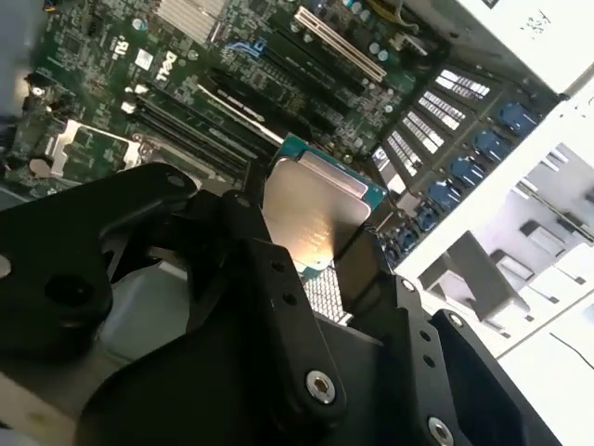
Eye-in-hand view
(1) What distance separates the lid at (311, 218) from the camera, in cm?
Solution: 14.5 cm
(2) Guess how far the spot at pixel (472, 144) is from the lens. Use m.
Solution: 0.228 m
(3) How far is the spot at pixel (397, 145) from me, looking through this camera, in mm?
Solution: 307 mm
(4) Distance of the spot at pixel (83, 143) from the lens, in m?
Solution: 0.345 m
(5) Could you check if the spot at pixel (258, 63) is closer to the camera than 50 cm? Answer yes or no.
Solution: yes
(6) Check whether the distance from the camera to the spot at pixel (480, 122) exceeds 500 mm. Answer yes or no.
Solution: no
